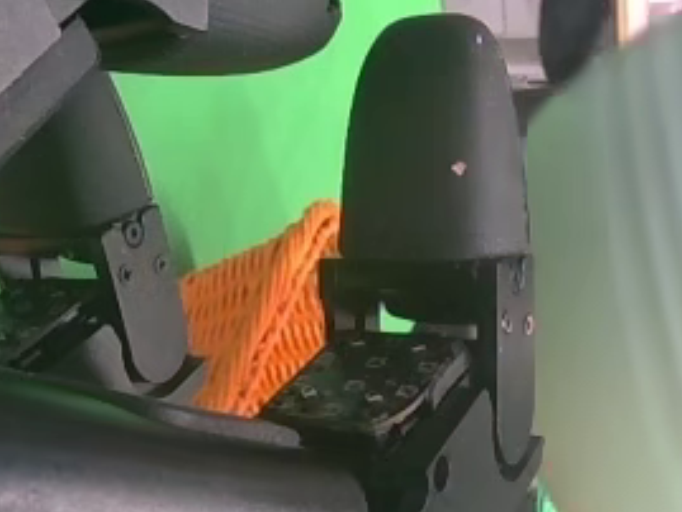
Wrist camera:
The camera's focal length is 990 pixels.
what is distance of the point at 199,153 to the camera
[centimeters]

53.1

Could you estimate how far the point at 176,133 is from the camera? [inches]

20.0

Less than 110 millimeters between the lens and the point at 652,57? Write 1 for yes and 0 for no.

0

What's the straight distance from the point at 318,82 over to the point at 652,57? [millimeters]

454

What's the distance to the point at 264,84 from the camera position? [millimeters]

598

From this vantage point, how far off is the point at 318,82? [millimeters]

667

